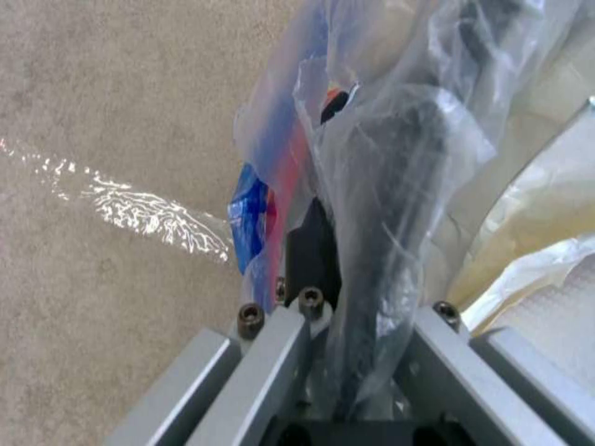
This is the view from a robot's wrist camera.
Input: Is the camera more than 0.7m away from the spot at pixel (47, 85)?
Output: nope
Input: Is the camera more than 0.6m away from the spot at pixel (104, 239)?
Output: nope
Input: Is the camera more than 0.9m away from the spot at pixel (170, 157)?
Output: nope
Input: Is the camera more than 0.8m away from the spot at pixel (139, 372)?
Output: nope
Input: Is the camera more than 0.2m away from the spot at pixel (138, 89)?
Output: yep
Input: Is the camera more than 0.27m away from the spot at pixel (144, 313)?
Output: yep
